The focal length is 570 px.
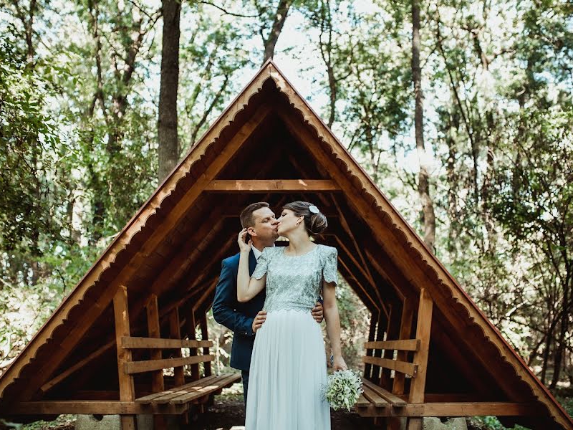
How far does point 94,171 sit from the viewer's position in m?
14.6

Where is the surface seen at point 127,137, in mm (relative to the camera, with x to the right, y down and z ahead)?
(-4347, -2120, 15565)

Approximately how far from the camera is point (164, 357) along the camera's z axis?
31.7 feet

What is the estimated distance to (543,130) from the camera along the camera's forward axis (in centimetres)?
1095

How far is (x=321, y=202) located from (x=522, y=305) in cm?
688

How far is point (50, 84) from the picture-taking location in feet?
29.6

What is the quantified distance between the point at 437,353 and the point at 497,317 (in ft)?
20.1

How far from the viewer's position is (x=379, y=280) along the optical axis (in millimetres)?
8786

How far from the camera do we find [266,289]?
4150 millimetres

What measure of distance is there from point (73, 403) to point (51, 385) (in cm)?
32

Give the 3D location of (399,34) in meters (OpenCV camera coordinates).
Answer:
(4.13, -6.60, 20.83)

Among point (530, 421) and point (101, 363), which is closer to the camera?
point (530, 421)

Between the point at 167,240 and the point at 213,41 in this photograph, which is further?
the point at 213,41

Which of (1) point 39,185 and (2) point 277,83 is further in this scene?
(1) point 39,185

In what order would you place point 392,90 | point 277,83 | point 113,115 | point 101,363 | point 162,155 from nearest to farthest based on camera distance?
point 277,83 → point 101,363 → point 162,155 → point 113,115 → point 392,90

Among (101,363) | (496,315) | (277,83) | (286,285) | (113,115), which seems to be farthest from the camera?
(113,115)

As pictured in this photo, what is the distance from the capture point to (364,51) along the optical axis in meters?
20.7

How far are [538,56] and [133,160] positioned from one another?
1437 centimetres

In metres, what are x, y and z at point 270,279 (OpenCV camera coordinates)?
(-0.12, 0.47, 4.11)

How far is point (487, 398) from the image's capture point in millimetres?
6043

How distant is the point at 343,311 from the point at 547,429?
14954 mm

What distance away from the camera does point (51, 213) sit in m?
8.66

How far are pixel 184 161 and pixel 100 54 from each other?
1539cm
